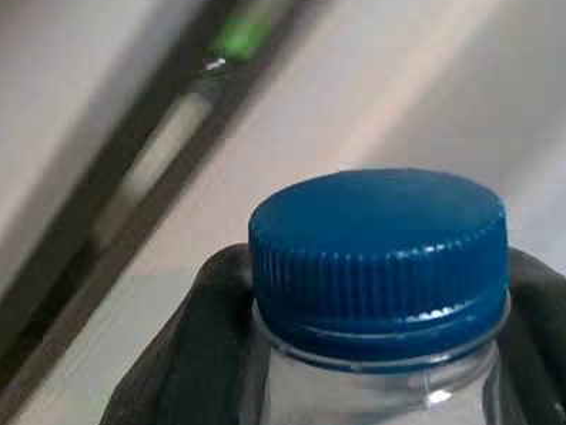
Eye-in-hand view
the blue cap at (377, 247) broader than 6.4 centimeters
No.
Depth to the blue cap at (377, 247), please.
About 60 millimeters.
